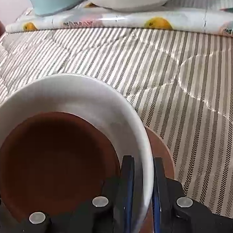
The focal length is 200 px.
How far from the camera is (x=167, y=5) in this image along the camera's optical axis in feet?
0.957

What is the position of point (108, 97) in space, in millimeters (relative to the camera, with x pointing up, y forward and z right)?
(11, 121, -5)

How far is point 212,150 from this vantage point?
16.5 cm

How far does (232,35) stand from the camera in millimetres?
217

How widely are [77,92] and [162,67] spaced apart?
0.415ft

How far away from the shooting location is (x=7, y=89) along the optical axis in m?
0.285

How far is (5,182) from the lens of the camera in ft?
0.335

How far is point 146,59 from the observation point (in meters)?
0.238

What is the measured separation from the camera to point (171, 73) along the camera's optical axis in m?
0.220

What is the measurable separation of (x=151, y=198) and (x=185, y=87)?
0.149 m

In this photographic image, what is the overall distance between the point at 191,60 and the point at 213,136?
99 millimetres

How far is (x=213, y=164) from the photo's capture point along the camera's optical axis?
0.158 meters

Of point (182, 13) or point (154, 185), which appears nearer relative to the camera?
point (154, 185)

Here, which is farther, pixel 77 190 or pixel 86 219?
pixel 77 190

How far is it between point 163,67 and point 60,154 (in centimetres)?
15.8

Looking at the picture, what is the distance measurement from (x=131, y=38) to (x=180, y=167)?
0.185 m

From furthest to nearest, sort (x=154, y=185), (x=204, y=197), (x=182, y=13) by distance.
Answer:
(x=182, y=13)
(x=204, y=197)
(x=154, y=185)

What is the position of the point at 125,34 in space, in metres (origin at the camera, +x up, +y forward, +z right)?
(0.117, 0.274, 0.010)

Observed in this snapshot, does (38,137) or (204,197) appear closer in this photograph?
(38,137)

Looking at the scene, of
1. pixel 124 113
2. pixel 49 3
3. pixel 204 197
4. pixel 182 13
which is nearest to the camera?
pixel 124 113

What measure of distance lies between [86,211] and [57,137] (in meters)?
0.061

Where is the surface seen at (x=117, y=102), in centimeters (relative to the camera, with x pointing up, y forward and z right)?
(0.8, 11.7, 0.0)

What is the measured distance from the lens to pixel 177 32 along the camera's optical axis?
9.88 inches
